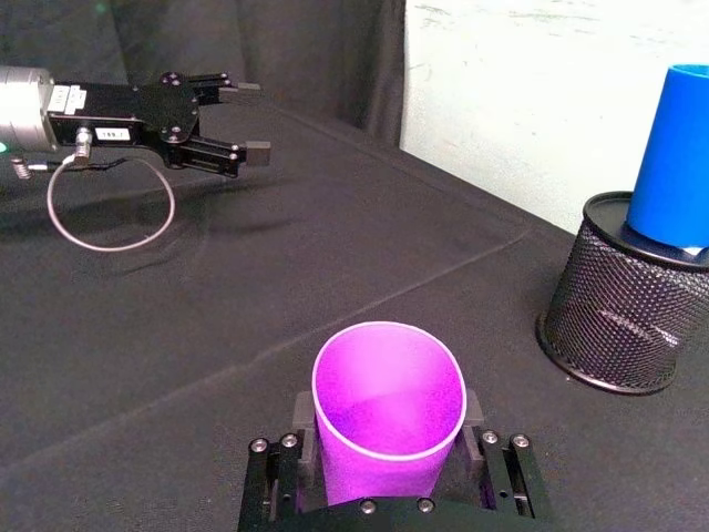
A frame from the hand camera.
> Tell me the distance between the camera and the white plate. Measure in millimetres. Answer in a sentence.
I can't spot any white plate.
> Where in the image do you see a purple cup, and how far from the camera (in millimetres)?
(387, 405), 177 mm
